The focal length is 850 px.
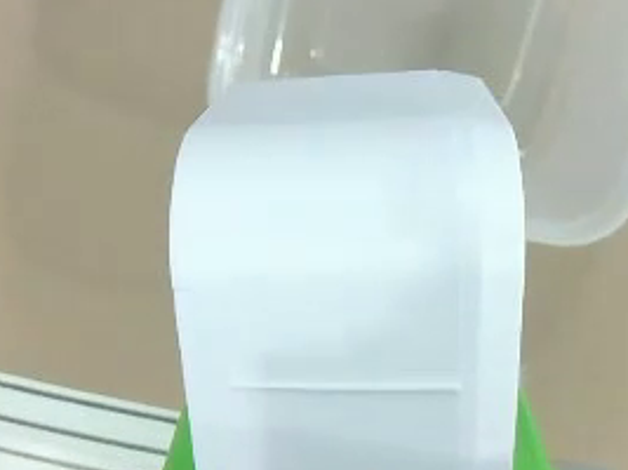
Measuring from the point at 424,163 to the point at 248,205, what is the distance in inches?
0.87

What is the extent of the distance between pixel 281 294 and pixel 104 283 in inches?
15.87

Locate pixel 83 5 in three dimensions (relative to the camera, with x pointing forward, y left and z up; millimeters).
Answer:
(449, 128, 125)

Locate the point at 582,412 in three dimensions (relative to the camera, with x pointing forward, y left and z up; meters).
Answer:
(0.529, -0.172, -0.116)

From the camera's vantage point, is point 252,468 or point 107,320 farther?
point 107,320

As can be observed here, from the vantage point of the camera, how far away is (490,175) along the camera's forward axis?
10.3 centimetres

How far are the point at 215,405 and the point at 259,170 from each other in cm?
3.2

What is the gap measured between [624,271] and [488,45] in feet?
0.541

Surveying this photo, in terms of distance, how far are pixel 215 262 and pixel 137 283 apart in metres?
0.398

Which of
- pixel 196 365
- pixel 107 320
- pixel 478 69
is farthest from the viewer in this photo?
pixel 107 320

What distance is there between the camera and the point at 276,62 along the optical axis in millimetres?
461

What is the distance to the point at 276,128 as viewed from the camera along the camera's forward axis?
0.108 metres

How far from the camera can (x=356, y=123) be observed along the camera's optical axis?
107 millimetres

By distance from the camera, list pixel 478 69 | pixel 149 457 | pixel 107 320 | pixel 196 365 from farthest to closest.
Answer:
pixel 149 457 → pixel 107 320 → pixel 478 69 → pixel 196 365

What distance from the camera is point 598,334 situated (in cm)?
51.5

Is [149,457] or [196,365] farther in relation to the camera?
[149,457]

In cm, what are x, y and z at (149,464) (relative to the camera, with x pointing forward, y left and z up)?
(67.8, 13.5, -18.8)

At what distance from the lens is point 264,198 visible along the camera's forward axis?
0.104 meters

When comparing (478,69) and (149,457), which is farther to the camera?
(149,457)

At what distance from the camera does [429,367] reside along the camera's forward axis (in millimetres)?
109

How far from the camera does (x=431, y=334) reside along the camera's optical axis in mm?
107

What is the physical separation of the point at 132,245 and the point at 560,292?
0.256 m

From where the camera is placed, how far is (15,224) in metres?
0.480
